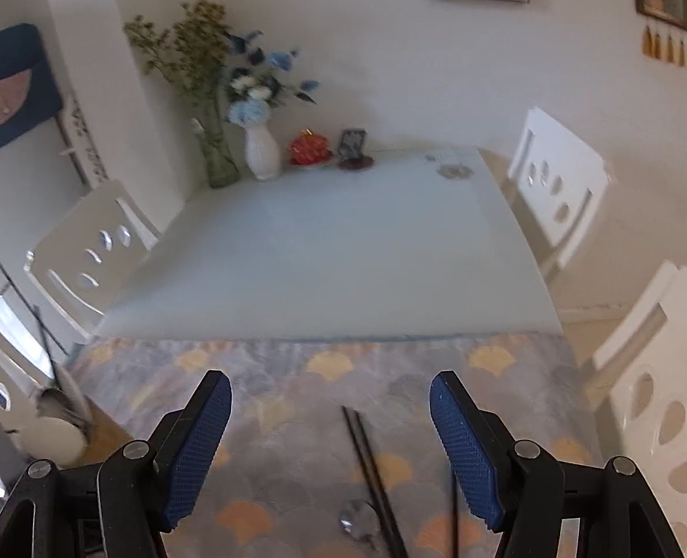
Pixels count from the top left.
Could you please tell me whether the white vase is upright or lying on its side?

The white vase is standing upright.

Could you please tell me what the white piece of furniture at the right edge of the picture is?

It is a white chair with oval holes in its back.

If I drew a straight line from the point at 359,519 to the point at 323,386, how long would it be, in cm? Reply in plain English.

Straight-line distance, the point at 359,519 to the point at 323,386: 16.5 centimetres.

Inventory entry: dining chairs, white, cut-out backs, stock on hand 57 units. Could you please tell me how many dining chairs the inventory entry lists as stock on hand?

The entry lists 57 units on hand.

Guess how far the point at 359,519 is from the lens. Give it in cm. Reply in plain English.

The depth of the point at 359,519 is 28.3 centimetres.

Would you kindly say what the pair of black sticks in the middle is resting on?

The patterned cloth on the table

